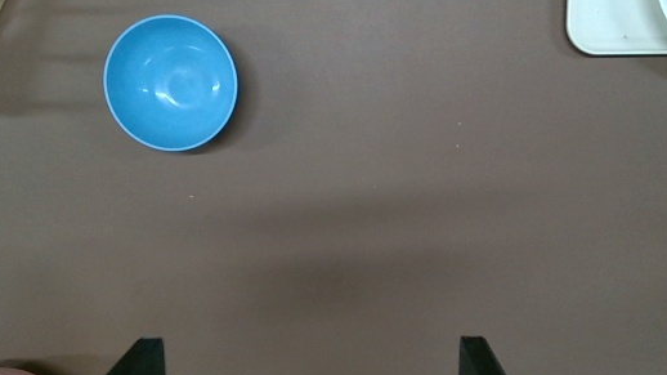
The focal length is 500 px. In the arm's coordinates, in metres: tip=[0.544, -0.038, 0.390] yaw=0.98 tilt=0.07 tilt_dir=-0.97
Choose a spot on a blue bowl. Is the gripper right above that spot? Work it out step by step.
Blue bowl: at (170, 79)
Spot straight below the gripper: (346, 159)
Offset right in the image ≈ -0.188 m
Offset up in the image ≈ 0.092 m
Image right, in the arm's axes = (cos(yaw), sin(yaw)) = (cos(0.98), sin(0.98)) = (0.557, 0.830)
Image up, in the arm's axes = (-sin(yaw), cos(yaw)) = (-0.830, 0.557)
Move = offset right × image right + offset up × image up = -0.188 × (0.557, 0.830) + 0.092 × (-0.830, 0.557) = (-0.181, -0.105) m
New position = tip + move = (0.544, -0.038) + (-0.181, -0.105) = (0.363, -0.143) m
Length of the move = √((-0.181)² + (-0.105)²) = 0.209 m
Lined up (within 0.02 m)? 0.209 ≥ 0.02, so no
